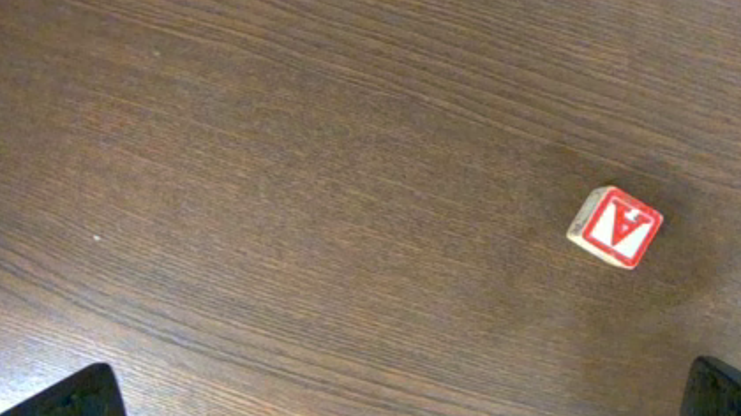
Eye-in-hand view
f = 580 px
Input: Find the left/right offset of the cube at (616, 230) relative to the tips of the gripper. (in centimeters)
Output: right 10.0 cm
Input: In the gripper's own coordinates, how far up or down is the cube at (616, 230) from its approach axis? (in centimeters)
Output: down 6.4 cm
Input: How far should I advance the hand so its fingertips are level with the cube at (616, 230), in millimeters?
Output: 164 mm
